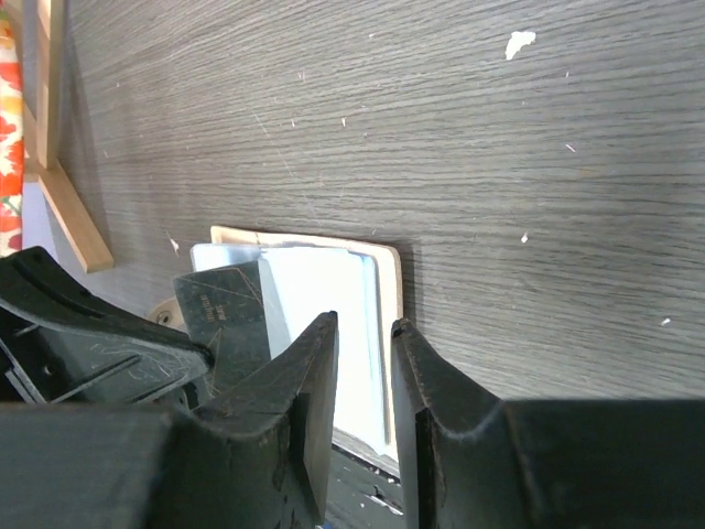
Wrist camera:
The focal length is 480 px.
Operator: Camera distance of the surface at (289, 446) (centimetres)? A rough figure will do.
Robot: I'd say 7 centimetres.
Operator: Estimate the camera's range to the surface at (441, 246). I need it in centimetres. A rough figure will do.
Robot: I'd say 19 centimetres.
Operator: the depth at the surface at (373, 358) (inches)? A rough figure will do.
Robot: The surface at (373, 358) sits about 9 inches away.
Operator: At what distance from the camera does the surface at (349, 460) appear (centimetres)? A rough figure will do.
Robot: Close to 26 centimetres.
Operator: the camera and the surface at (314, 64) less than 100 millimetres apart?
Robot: No.
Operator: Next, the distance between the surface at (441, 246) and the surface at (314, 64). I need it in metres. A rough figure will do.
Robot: It comes to 0.10 metres.
